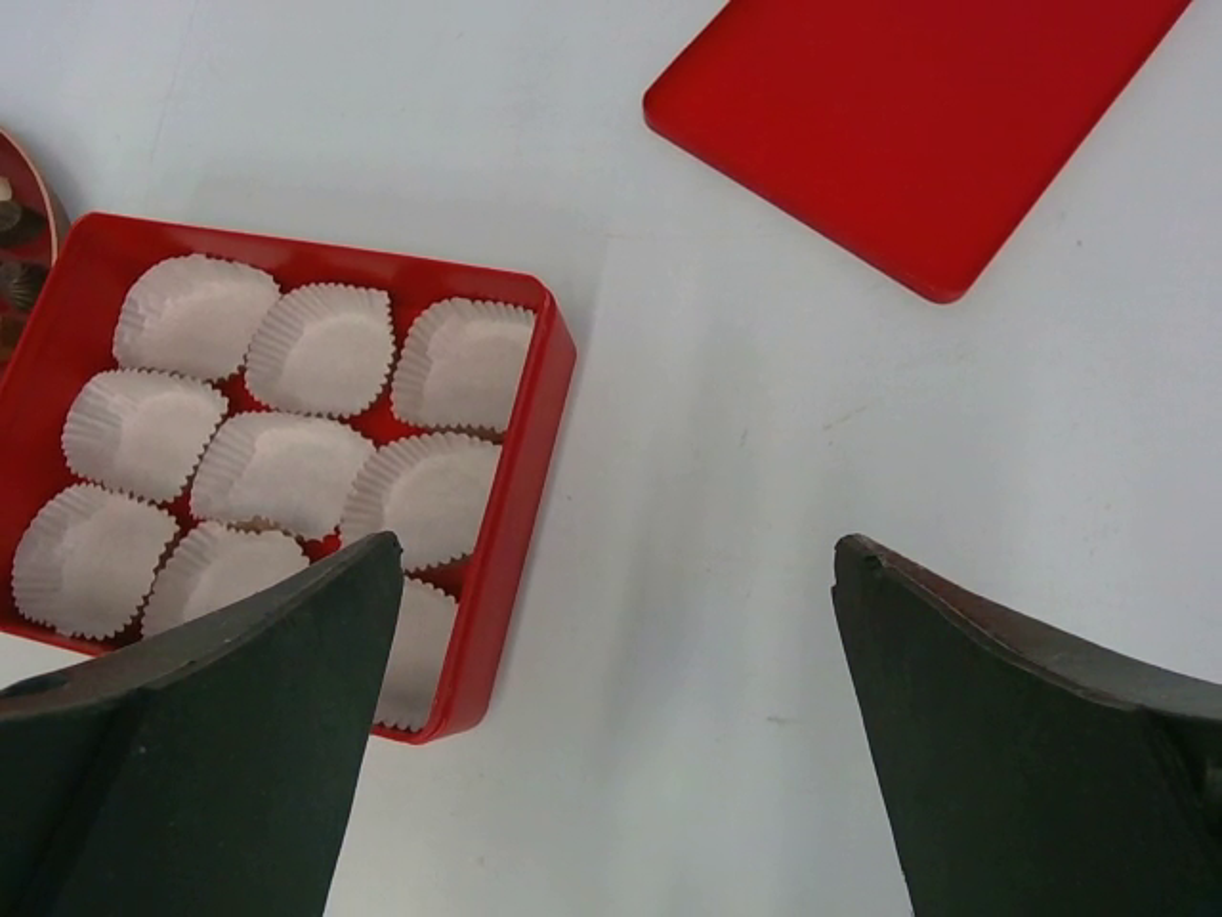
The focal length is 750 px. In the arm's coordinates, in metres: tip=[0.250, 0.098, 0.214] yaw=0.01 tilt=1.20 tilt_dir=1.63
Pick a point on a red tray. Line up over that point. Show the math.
Red tray: pixel (905, 125)
Going straight down, the gripper lands at: (680, 633)
Error right in the image ~ 0.127 m
Error up in the image ~ 0.253 m
Image right, in the arm's axes = (cos(yaw), sin(yaw)) = (cos(0.01), sin(0.01)) = (1.000, 0.010)
Image up, in the arm's axes = (-sin(yaw), cos(yaw)) = (-0.010, 1.000)
Move = error right * image right + error up * image up = 0.127 * (1.000, 0.010) + 0.253 * (-0.010, 1.000) = (0.124, 0.254) m
New position = tip + move = (0.250, 0.098) + (0.124, 0.254) = (0.374, 0.352) m
Length of the move = sqrt(0.124**2 + 0.254**2) = 0.283 m
Lined up to begin with (within 0.02 m)? 0.283 >= 0.02, so no
